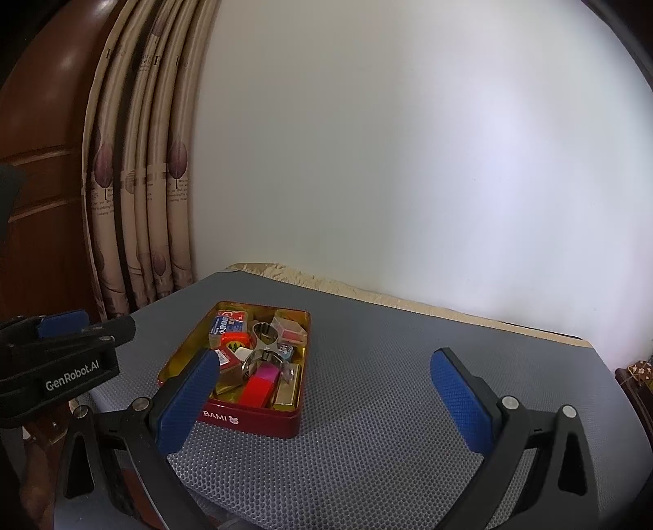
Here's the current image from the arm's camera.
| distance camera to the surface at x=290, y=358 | 0.349 m |
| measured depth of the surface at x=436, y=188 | 0.563 m |
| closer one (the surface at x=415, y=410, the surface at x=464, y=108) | the surface at x=415, y=410 |
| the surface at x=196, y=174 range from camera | 0.764 m |
